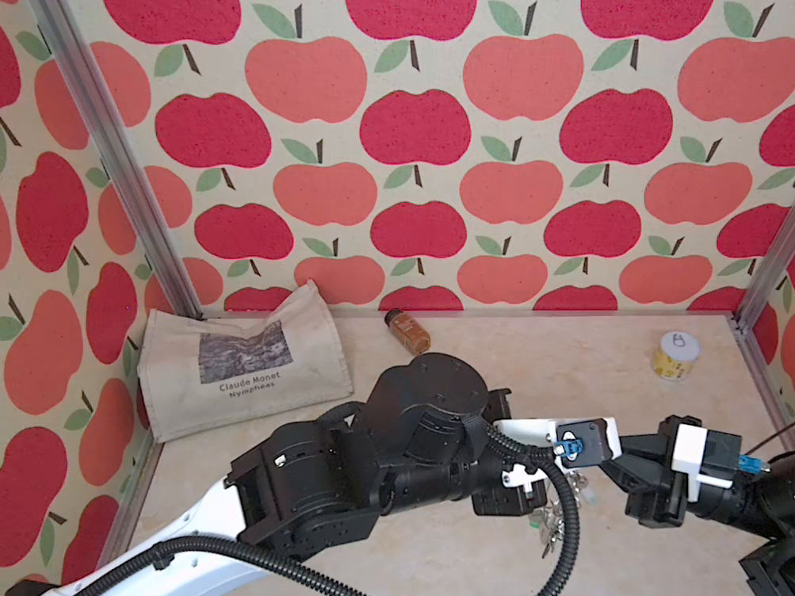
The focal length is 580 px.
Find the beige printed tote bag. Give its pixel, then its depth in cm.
(196, 376), 103.6 cm
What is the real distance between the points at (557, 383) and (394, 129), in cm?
55.2
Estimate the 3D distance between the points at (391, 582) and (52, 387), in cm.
57.8
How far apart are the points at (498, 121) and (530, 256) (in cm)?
28.9
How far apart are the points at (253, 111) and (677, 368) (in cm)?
87.6
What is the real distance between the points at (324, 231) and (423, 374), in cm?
83.6
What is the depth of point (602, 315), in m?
1.26
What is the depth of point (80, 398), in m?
0.91
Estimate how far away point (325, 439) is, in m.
0.40
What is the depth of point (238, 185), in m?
1.06
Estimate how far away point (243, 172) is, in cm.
103.3
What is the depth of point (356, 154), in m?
1.01
